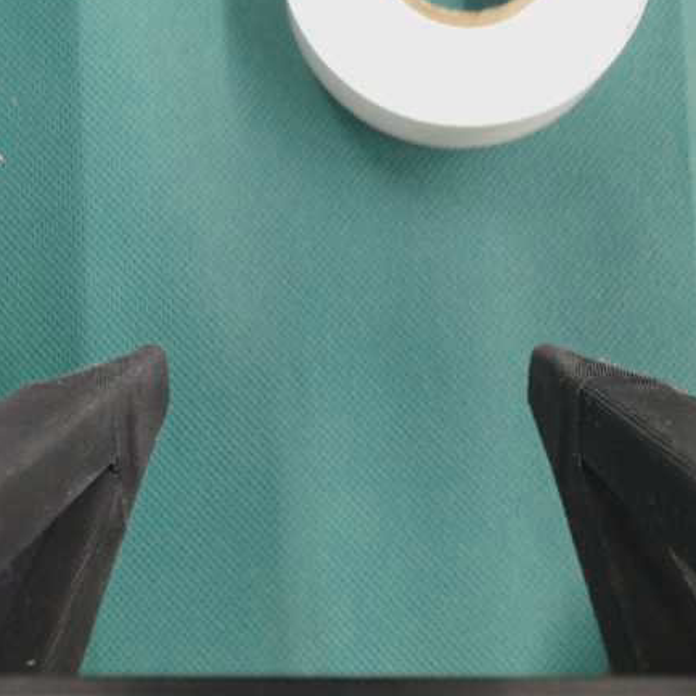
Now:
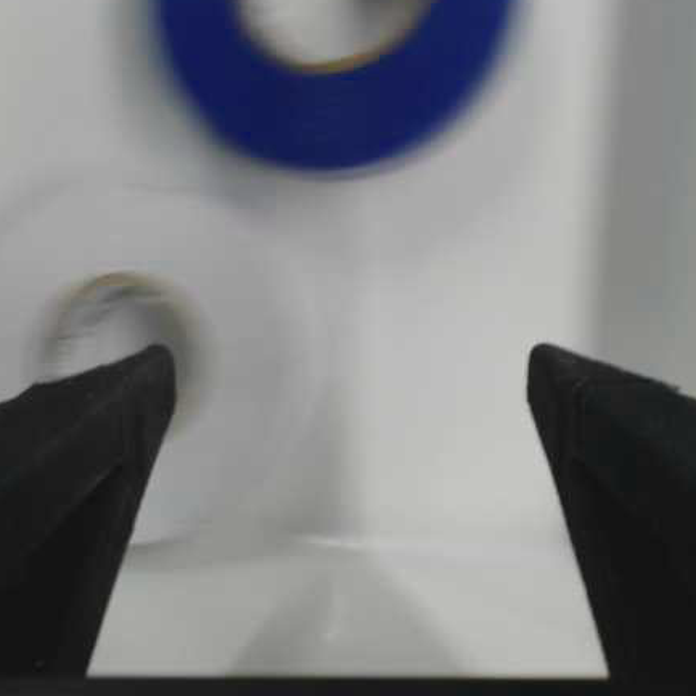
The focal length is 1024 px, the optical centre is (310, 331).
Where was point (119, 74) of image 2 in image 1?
out of view
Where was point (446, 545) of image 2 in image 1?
out of view
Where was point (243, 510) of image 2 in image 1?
out of view
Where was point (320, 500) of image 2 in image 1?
out of view
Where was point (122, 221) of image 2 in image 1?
out of view
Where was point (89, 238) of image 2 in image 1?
out of view
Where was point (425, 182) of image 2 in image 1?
out of view
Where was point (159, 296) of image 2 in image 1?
out of view
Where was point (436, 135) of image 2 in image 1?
out of view
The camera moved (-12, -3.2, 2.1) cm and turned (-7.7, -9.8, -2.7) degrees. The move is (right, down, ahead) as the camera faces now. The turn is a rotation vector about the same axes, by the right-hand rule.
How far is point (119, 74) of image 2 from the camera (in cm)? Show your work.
In image 1: out of view, so can't triangulate
Depth ≈ 22.3 cm
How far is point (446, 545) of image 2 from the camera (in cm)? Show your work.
In image 1: out of view, so can't triangulate
Depth ≈ 21.6 cm
